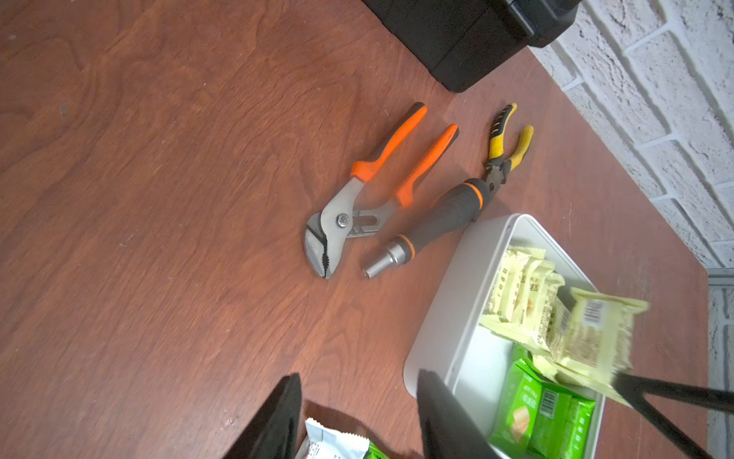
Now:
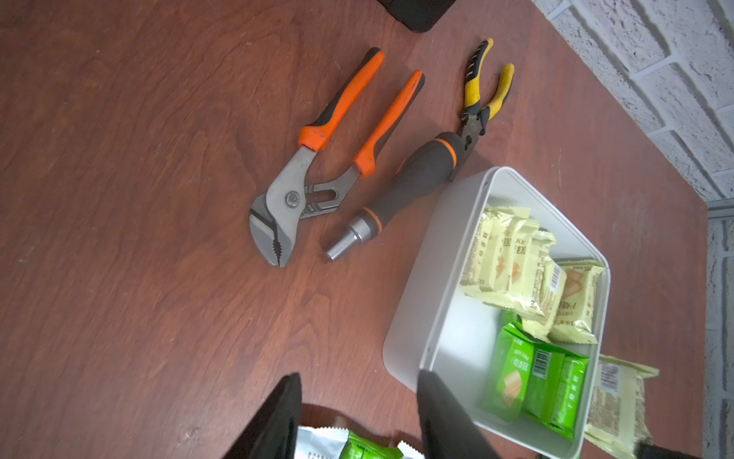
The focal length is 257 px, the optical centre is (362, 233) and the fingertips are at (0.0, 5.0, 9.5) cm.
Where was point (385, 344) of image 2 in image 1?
[407, 362]
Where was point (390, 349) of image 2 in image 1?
[410, 368]
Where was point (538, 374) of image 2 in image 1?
[545, 413]
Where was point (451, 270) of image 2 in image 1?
[475, 300]
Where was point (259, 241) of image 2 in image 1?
[310, 253]
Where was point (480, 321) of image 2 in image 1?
[494, 353]
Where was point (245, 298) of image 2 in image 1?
[292, 302]
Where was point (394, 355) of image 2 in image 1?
[417, 373]
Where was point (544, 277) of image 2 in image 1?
[553, 317]
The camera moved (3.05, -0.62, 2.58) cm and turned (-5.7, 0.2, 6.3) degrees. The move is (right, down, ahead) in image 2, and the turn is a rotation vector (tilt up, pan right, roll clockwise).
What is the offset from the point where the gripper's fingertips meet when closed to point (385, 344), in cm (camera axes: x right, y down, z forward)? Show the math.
Match in image 1: (407, 362)
Lens distortion: small
With the camera's turn undone = (407, 362) rotated by (5.7, -0.2, -6.3) degrees = (416, 326)
Disparity in x = 416 - 385 = 31 px
Pixels from centre = 416 - 362 = 54 px
Depth = (focal length × move right - pixels from centre × move ahead) / disparity = (257 × 3.05 - 54 × 2.58) / 31 = (783.85 - 139.32) / 31 = 644.53 / 31 = 20.8 cm
Right of the camera ≈ 1.9 cm
Down from the camera ≈ 8.4 cm
Offset = (right, down, depth) - fingertips = (1.9, 8.4, 20.8) - (0.0, 5.0, 9.5) = (1.9, 3.4, 11.3) cm
Would closing now pinch that exact spot? no
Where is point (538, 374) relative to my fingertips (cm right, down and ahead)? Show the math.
Match in image 1: (545, 413)
Lens distortion: small, but non-square pixels can throw off triangulation
Depth ≈ 26.2 cm
Right of the camera ≈ 18.0 cm
Down from the camera ≈ 13.5 cm
Offset = (right, down, depth) - fingertips = (18.0, 13.5, 26.2) - (0.0, 5.0, 9.5) = (18.0, 8.5, 16.7) cm
Would closing now pinch that exact spot? no
